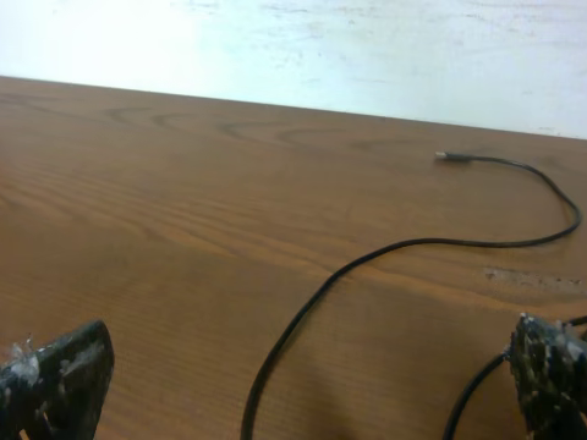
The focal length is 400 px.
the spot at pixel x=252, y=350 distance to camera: 0.27 m
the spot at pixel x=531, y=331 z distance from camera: 0.09 m
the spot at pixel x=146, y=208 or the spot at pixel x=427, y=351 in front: The spot at pixel x=427, y=351
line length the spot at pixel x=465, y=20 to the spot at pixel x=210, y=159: 0.36 m
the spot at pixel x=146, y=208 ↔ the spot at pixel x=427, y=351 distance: 0.30 m
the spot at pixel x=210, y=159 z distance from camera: 0.49 m
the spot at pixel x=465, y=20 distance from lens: 0.48 m
